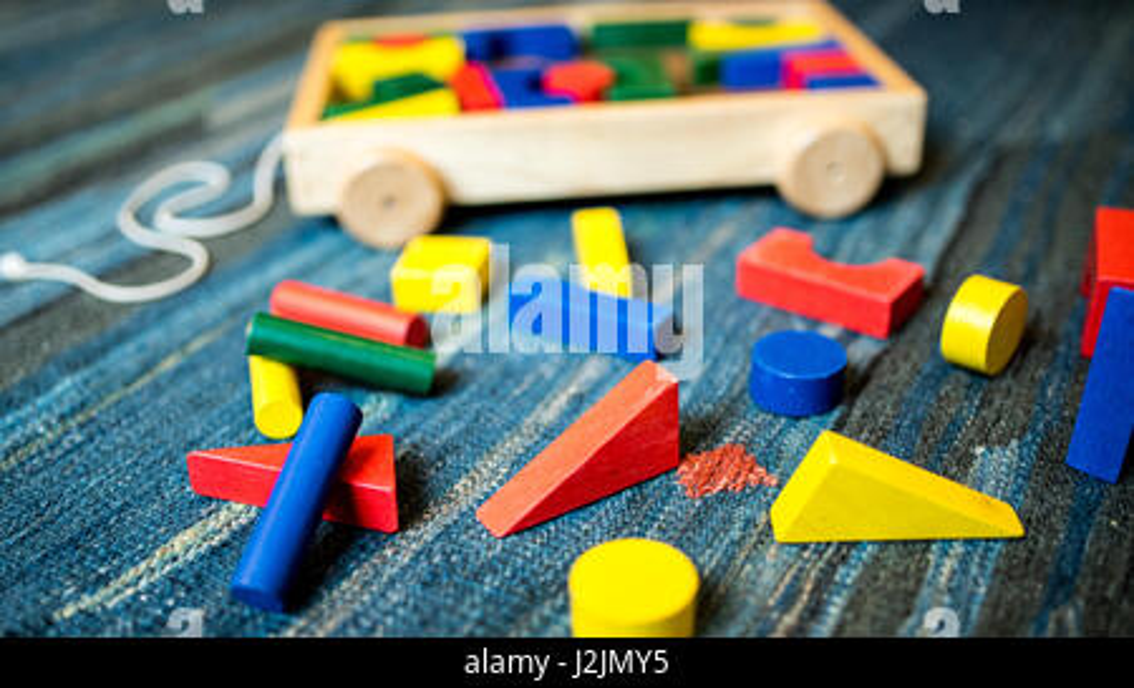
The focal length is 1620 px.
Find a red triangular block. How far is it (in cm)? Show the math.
Position in the image: (268, 459)
Opposite edges: (190, 467), (396, 490)
Apparent size = sqrt((396 - 190)^2 + (490 - 467)^2) = 207 px
Physical size: about 6.3 cm
Depth = focal length * physical size / apparent size = 1620 * 6.3 / 207 = 49.3 cm
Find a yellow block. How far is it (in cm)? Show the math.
Position in the image: (880, 500)
Opposite edges: (784, 490), (1019, 520)
Apparent size = sqrt((1019 - 784)^2 + (520 - 490)^2) = 237 px
Physical size: about 6.8 cm
Depth = focal length * physical size / apparent size = 1620 * 6.8 / 237 = 46.5 cm
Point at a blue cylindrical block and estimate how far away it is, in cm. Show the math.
Position in the image: (296, 502)
Opposite edges: (253, 606), (343, 396)
Apparent size = sqrt((343 - 253)^2 + (606 - 396)^2) = 228 px
Physical size: about 6.5 cm
Depth = focal length * physical size / apparent size = 1620 * 6.5 / 228 = 46.2 cm
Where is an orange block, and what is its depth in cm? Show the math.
Position in the image: (595, 454)
Opposite edges: (490, 530), (676, 394)
Apparent size = sqrt((676 - 490)^2 + (530 - 394)^2) = 230 px
Physical size: about 7.0 cm
Depth = focal length * physical size / apparent size = 1620 * 7.0 / 230 = 49.3 cm
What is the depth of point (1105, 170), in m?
0.697
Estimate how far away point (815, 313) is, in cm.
58.2
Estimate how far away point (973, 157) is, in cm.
71.9
